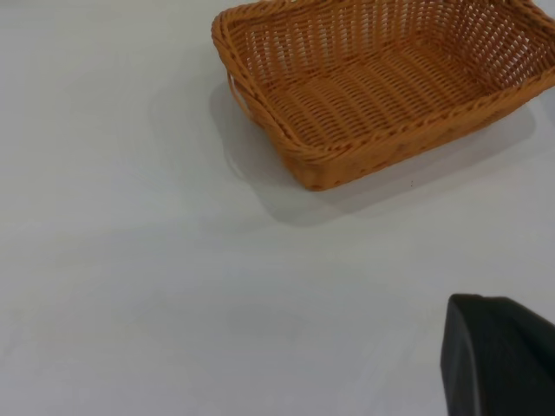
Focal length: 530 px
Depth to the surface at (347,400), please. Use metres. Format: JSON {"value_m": 0.393}
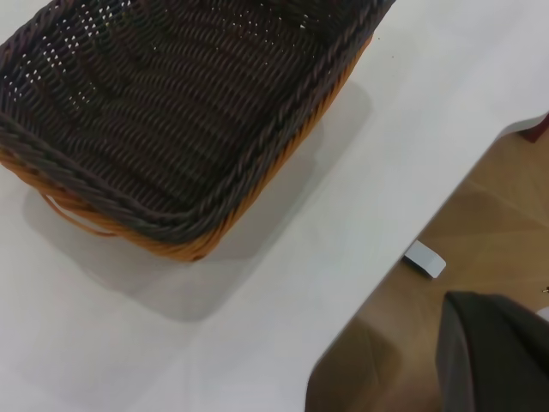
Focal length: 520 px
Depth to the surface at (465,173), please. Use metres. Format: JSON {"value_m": 0.509}
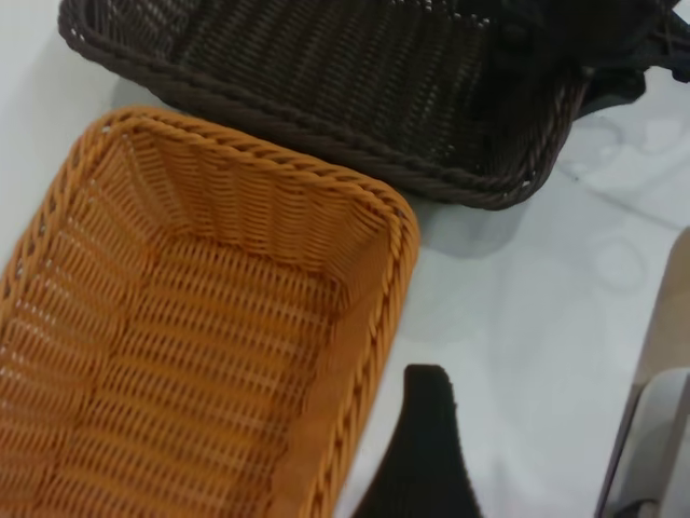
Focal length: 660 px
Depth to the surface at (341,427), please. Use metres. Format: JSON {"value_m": 0.304}
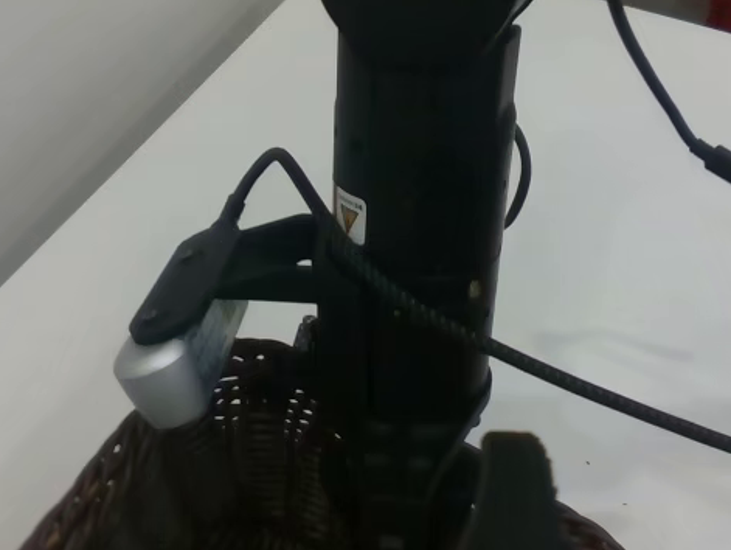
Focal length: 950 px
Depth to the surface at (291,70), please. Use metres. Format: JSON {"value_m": 0.794}
